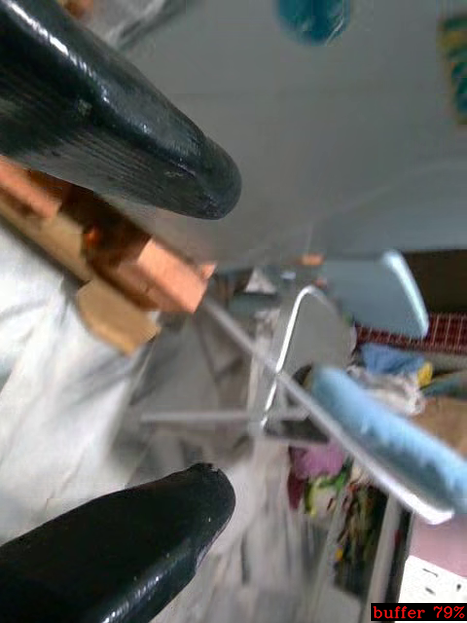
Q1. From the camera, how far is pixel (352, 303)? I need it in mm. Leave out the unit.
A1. 974

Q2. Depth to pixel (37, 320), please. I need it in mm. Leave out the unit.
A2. 836

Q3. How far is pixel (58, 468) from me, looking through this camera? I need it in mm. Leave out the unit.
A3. 888

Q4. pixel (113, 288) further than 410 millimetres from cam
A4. yep

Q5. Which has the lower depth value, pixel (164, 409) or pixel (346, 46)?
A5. pixel (346, 46)

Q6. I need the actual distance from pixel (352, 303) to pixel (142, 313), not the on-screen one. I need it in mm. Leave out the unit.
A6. 513

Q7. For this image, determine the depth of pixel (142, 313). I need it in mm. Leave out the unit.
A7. 944

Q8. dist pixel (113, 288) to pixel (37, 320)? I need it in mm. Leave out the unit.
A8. 178

